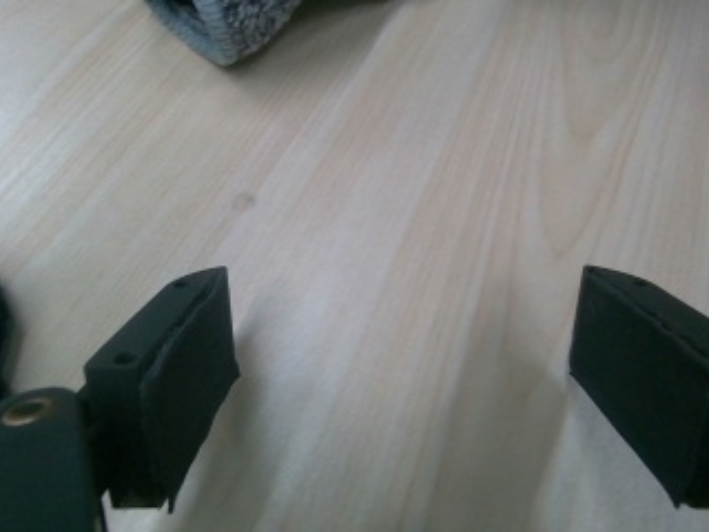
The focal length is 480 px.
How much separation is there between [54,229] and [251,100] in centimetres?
6.7

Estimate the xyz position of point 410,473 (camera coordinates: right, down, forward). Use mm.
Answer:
(12, 43, 100)

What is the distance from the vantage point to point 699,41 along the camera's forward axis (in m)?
0.178

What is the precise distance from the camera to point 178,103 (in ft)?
0.481

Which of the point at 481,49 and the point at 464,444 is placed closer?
the point at 464,444

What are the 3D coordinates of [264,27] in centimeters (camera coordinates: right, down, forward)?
(-2.7, -7.1, 14.3)

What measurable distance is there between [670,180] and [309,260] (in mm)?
111

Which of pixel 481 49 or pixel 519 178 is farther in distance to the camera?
pixel 481 49

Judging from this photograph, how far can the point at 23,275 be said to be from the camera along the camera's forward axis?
116 mm

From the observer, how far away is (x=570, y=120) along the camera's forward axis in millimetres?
153

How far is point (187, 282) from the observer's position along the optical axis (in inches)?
3.36

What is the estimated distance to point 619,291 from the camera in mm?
78

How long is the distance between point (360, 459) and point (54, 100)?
0.136 metres

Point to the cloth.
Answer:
(227, 23)

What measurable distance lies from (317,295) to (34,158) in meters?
0.090

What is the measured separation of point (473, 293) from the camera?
121 millimetres

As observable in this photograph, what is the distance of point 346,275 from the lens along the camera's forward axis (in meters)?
0.121

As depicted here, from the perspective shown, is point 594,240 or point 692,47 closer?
point 594,240
